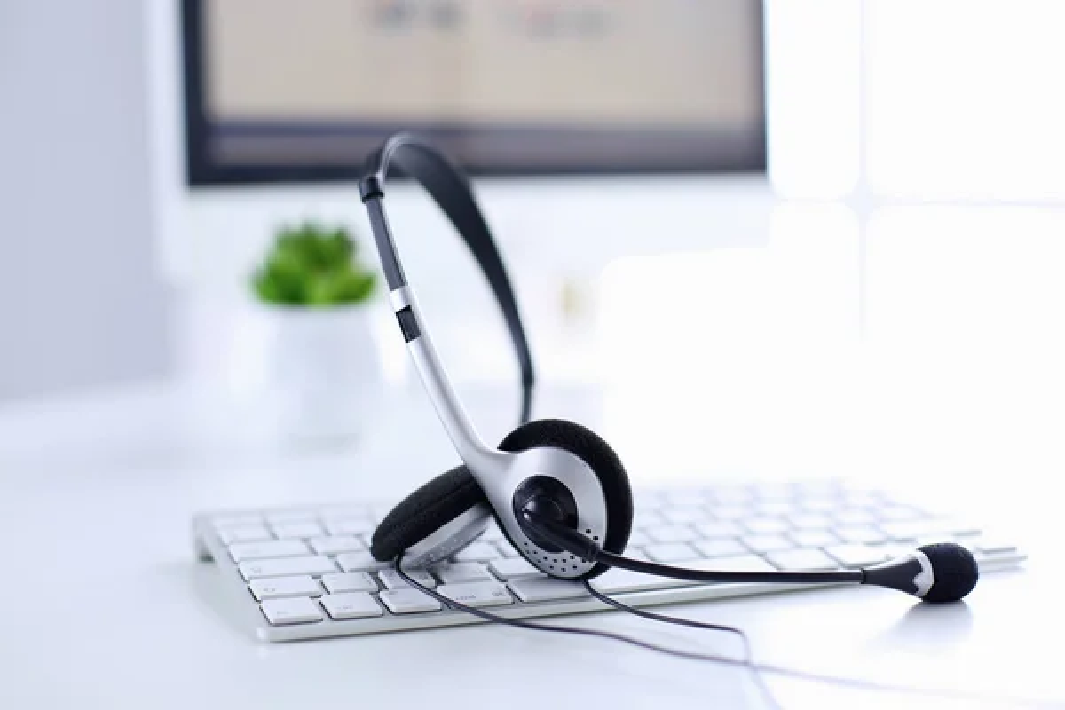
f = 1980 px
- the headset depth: 64.9 cm
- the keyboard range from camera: 67.9 cm
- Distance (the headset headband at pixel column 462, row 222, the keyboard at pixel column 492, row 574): 20.7 cm
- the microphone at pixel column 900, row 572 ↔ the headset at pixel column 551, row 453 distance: 12.2 cm
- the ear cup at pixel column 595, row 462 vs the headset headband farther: The headset headband
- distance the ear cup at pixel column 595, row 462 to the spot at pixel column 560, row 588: 4.5 cm
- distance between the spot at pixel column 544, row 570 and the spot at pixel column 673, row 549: 7.0 cm
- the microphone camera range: 65.2 cm
